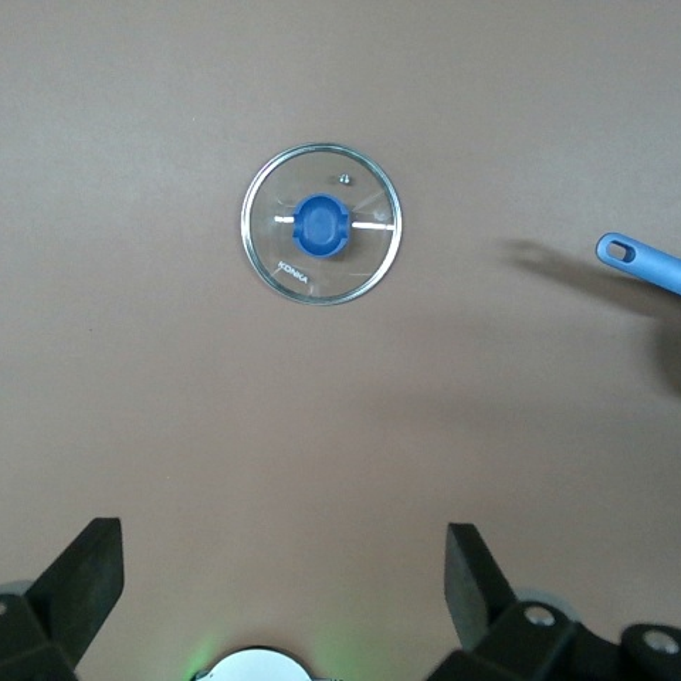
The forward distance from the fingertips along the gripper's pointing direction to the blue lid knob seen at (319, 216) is 0.391 m.
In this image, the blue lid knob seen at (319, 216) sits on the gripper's right.
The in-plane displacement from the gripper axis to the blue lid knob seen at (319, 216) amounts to 0.010 m to the right and 0.156 m up.
